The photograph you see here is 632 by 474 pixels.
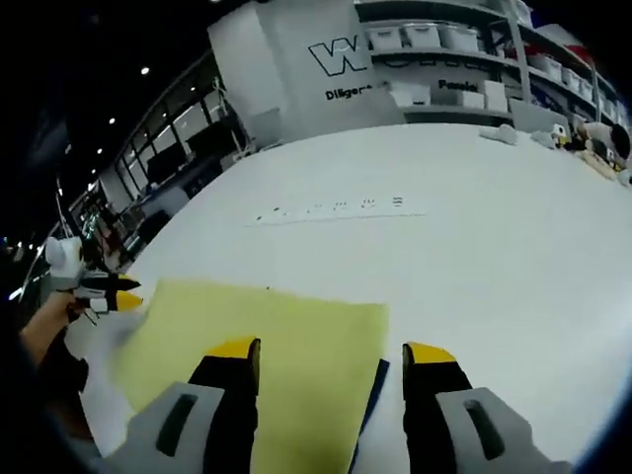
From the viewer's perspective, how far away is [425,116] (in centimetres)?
172.5

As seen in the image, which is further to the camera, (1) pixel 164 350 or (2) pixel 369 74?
(2) pixel 369 74

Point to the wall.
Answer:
[341, 59]

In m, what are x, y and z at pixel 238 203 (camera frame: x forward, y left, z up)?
(0.443, 0.206, 0.100)

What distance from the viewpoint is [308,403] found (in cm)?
11.9

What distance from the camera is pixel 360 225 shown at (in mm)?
262

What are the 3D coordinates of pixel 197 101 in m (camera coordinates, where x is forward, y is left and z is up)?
(2.371, 2.230, 2.495)

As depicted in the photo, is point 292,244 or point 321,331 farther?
point 292,244

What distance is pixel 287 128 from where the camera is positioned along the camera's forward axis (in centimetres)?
200.9

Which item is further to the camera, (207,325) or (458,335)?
(207,325)

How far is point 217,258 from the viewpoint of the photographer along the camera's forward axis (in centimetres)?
29.9

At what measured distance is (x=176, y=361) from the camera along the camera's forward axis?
0.535ft

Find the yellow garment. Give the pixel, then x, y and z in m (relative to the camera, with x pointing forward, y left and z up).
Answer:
[287, 346], at (0.160, 0.034, -0.084)

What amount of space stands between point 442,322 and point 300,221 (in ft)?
0.77

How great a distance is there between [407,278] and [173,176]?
2.94 m

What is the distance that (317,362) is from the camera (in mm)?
143

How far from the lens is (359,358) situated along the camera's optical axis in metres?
0.14

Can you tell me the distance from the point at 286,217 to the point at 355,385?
265mm

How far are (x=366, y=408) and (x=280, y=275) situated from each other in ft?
0.55
